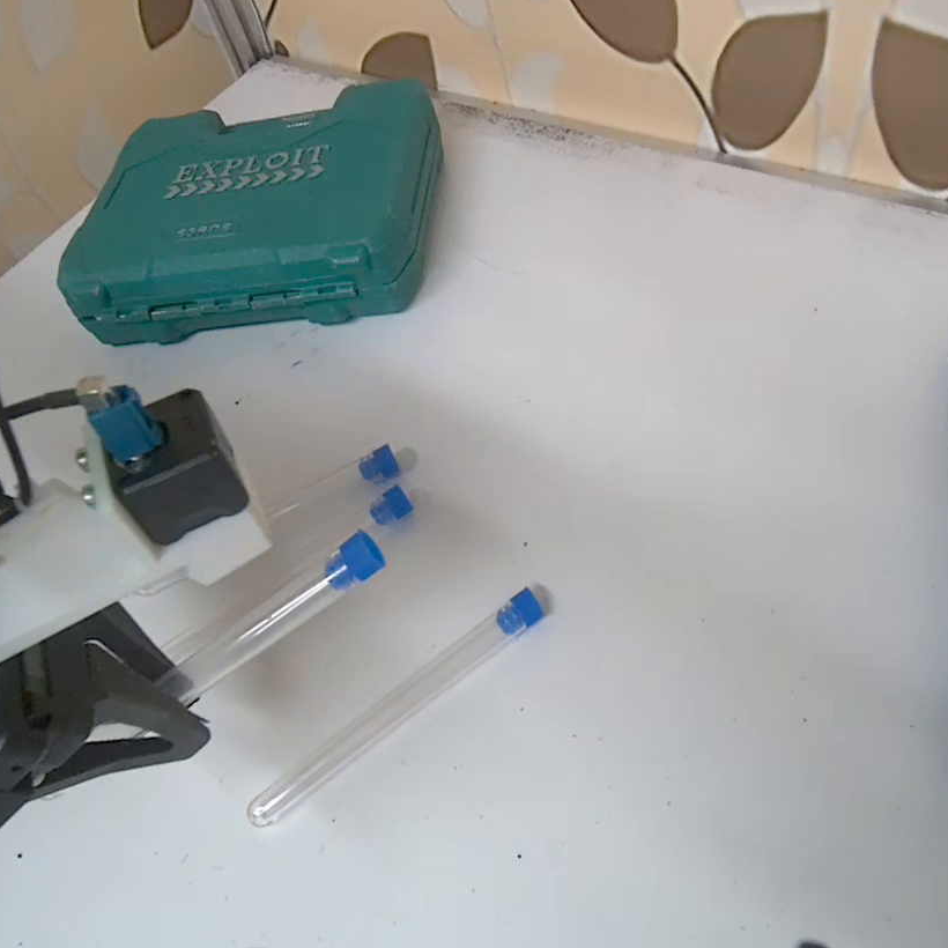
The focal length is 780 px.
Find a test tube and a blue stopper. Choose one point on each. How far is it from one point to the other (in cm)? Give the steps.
Test tube: pixel (497, 630), depth ~ 39.1 cm
Blue stopper: pixel (358, 557), depth ~ 35.7 cm
Gap across the image ~ 7.2 cm
Depth gap = 39.1 - 35.7 = 3.4 cm
Straight-line distance = sqrt(gap across the image**2 + depth gap**2) = sqrt(7.2**2 + 3.4**2) = 8.0 cm
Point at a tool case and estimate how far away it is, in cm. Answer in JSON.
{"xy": [258, 220], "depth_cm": 52.8}
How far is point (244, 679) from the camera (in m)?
0.403
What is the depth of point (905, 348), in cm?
43.9
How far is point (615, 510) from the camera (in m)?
0.417
